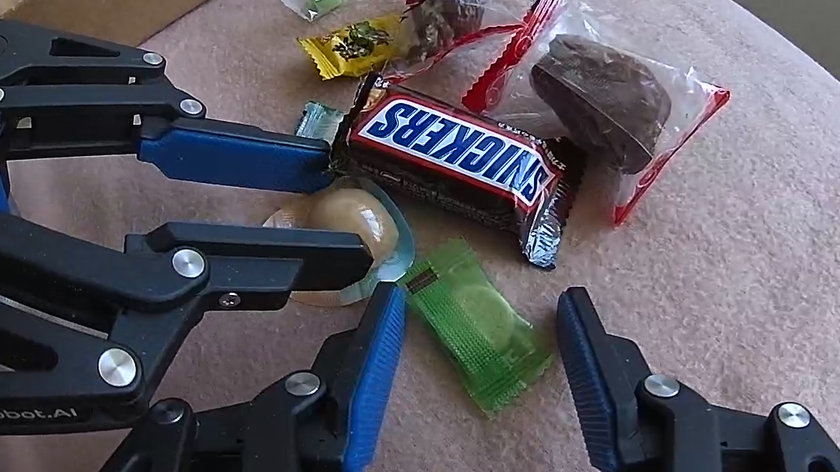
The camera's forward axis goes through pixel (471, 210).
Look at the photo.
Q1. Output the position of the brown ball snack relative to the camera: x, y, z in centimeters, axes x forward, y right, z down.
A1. [12.5, -3.2, 0.9]

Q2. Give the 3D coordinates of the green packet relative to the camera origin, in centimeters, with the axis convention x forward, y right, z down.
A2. [11.8, 0.0, 4.1]

